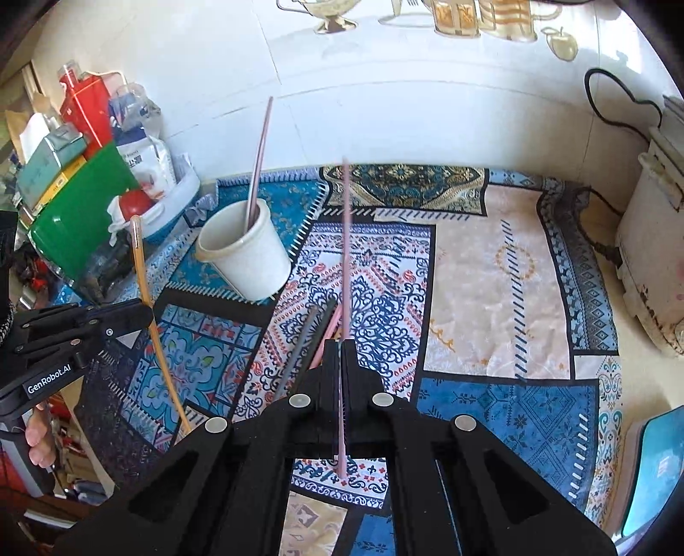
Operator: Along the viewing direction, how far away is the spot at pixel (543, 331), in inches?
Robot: approximately 8.3 inches
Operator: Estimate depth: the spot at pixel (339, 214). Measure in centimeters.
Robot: approximately 38.3 centimeters
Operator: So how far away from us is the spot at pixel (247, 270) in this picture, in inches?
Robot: approximately 10.8 inches
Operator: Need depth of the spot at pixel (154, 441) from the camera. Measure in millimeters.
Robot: approximately 228 millimeters
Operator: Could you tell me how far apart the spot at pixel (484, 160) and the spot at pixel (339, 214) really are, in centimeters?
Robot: approximately 23.1 centimeters
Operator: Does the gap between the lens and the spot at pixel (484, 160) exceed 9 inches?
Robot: yep
